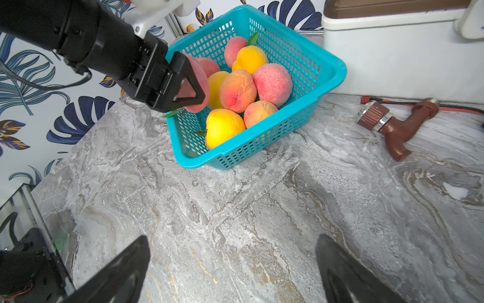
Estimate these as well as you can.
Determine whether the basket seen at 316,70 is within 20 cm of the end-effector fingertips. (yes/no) No.
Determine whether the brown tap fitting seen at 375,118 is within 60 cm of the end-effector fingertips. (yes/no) Yes.
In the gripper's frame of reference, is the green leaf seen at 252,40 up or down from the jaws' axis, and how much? Up by 12.1 cm.
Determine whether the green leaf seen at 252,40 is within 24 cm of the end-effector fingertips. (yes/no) No.
